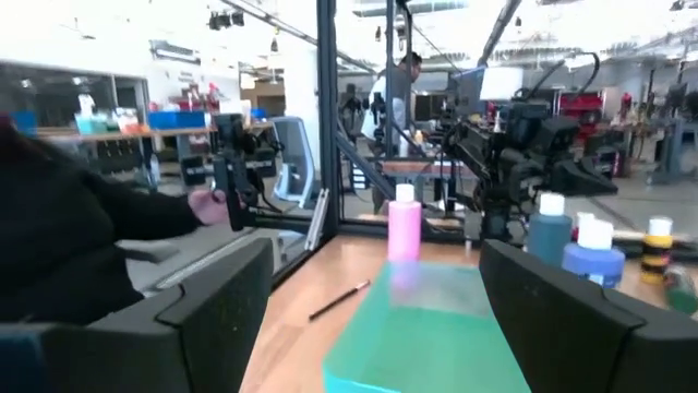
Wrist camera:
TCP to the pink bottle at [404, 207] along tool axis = 39.6 cm.
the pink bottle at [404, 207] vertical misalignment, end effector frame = Down by 15.2 cm.
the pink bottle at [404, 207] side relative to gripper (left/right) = Right.
